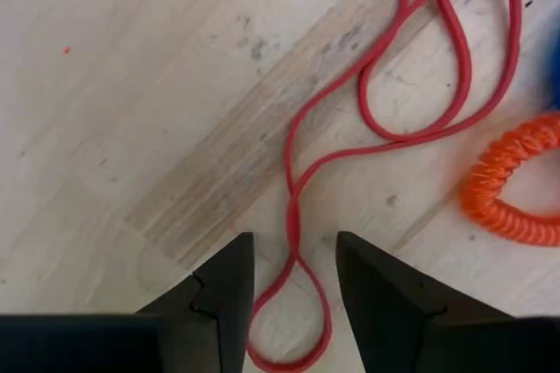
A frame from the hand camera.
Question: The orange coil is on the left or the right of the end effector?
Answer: right

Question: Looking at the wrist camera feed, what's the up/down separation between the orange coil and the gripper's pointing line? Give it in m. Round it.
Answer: 0.04 metres up

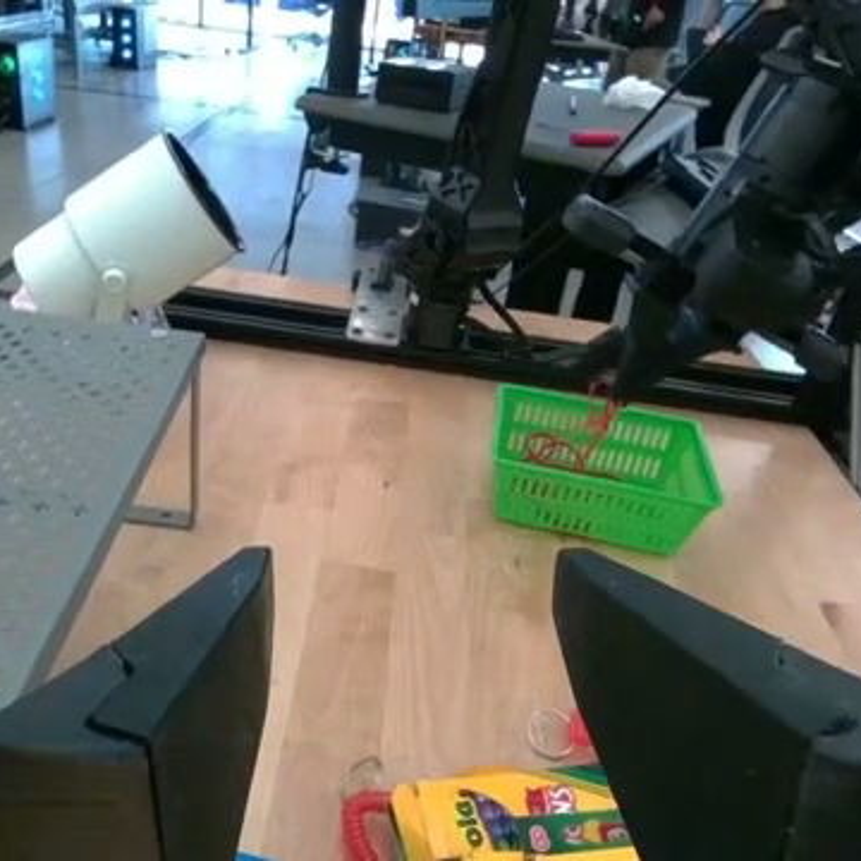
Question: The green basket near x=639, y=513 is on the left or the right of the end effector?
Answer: right

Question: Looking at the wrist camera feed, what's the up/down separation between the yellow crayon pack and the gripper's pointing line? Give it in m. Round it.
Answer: 0.21 metres down

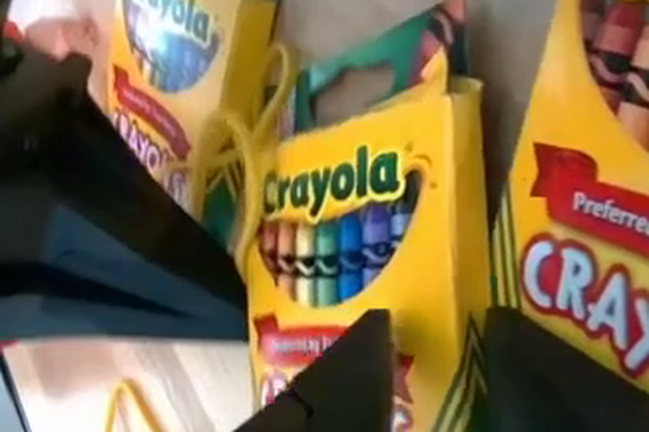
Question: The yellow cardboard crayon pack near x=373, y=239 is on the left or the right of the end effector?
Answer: left

